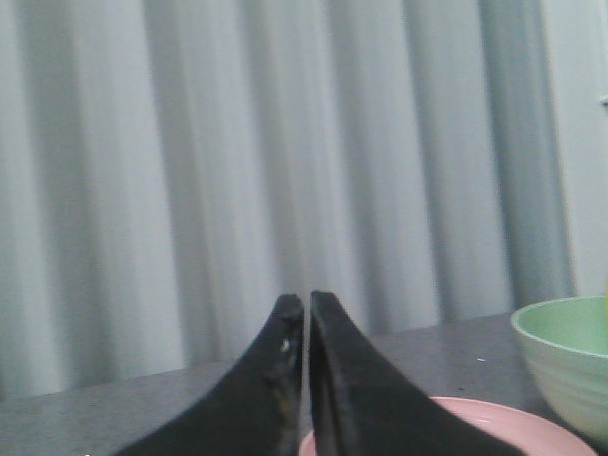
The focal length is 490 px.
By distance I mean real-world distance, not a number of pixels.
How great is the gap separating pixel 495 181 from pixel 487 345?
284 mm

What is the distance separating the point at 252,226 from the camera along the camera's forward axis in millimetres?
730

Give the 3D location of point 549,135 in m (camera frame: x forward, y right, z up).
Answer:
(0.837, 0.412, 0.156)

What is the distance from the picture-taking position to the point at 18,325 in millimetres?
649

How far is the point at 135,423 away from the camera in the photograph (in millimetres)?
525

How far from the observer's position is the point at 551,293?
86.7cm

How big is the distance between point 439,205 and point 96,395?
0.564m

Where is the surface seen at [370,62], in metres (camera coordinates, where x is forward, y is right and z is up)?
(0.760, 0.103, 0.255)

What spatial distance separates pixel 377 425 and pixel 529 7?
91.7 cm

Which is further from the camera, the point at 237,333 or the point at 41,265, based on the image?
the point at 237,333

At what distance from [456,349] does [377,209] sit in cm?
23.5

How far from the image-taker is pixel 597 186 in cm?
85.3

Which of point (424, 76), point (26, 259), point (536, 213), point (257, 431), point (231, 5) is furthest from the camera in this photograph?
point (536, 213)

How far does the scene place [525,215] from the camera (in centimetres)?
84.5

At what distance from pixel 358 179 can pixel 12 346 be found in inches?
20.75

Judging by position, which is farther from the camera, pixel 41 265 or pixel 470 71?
pixel 470 71

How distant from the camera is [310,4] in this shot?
73.1 cm

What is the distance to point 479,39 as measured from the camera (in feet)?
2.634

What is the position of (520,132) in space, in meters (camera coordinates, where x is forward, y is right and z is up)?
(0.832, 0.363, 0.160)

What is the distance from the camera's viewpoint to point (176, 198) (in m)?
0.694

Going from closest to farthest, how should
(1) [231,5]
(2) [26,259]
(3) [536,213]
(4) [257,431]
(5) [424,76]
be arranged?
(4) [257,431] < (2) [26,259] < (1) [231,5] < (5) [424,76] < (3) [536,213]

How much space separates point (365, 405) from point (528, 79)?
88.4 cm

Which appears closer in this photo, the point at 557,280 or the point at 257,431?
the point at 257,431
